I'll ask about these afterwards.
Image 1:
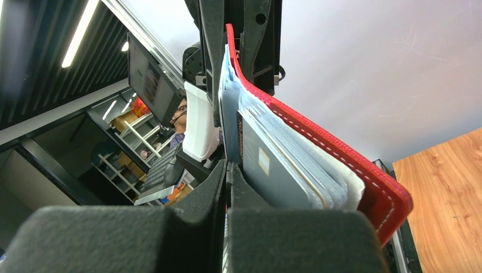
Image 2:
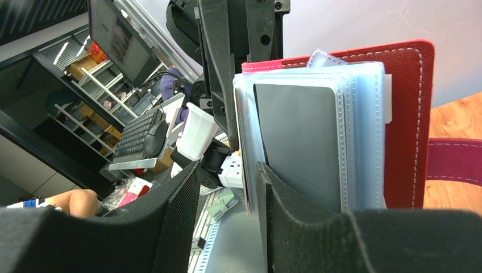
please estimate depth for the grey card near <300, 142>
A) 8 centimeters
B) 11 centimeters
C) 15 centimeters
B
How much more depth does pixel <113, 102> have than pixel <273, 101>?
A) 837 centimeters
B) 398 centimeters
B
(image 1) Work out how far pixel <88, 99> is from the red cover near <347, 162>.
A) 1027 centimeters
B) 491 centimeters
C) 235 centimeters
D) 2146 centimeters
B
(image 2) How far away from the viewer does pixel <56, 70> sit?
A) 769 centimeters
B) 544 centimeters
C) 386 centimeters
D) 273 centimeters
C
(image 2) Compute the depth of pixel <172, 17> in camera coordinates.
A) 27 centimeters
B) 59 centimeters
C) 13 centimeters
A
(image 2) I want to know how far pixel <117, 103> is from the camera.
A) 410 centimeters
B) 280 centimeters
A
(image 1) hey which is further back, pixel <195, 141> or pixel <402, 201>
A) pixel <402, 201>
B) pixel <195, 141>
B
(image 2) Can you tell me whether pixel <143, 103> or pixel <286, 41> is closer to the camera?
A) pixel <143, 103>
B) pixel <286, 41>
B
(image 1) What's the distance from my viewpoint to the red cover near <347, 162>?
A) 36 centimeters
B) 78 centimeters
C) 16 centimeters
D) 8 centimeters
D
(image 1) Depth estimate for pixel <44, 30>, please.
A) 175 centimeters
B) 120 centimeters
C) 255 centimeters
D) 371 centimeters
C
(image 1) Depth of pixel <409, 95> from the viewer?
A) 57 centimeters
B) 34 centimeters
A
